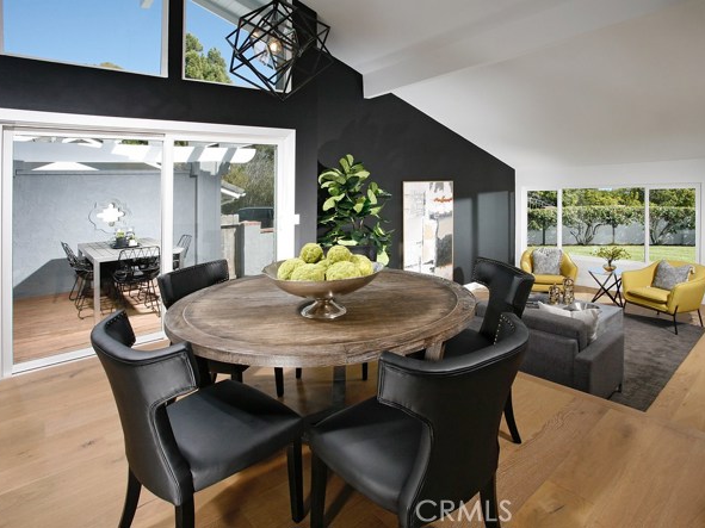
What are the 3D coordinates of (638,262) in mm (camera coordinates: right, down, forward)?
(4947, -21, 7458)

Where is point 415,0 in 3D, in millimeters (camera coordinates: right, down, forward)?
(553, -2300, 3819)

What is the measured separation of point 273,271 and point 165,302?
74cm

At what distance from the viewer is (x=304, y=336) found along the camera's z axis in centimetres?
151

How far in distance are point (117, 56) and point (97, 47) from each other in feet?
0.46

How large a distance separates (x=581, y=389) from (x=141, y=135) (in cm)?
404

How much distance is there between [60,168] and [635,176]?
788 centimetres

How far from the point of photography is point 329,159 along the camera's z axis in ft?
17.6

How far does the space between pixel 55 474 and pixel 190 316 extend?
106cm

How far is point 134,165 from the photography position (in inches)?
163

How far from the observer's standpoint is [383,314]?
1.76m

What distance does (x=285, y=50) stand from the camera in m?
2.23

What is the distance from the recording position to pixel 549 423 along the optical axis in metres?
2.35

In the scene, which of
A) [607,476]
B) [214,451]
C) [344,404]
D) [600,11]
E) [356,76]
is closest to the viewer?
[214,451]

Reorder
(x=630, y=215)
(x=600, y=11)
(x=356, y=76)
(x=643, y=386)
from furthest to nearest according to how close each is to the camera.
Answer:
1. (x=630, y=215)
2. (x=356, y=76)
3. (x=643, y=386)
4. (x=600, y=11)

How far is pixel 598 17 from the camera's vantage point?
3.25 metres

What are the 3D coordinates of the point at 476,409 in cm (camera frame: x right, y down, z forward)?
(33, 38, 115)

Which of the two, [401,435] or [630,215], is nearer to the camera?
[401,435]

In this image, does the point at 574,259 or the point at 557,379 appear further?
the point at 574,259

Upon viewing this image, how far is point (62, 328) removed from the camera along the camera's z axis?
4.02 meters

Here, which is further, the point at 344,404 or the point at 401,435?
the point at 344,404

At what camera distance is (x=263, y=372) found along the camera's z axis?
10.5 feet

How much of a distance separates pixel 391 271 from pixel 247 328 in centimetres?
128
